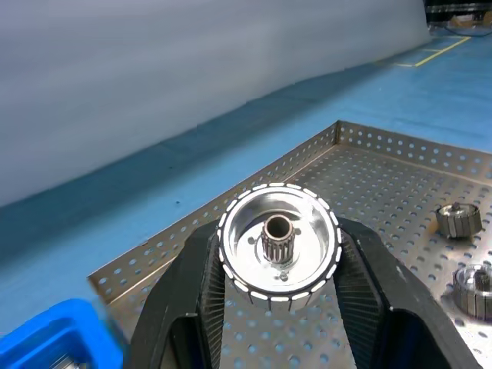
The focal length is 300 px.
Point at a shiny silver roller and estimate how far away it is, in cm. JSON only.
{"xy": [278, 245], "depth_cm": 8.2}
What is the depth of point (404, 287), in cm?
6.2
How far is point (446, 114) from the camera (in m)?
0.554
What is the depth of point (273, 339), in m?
0.240
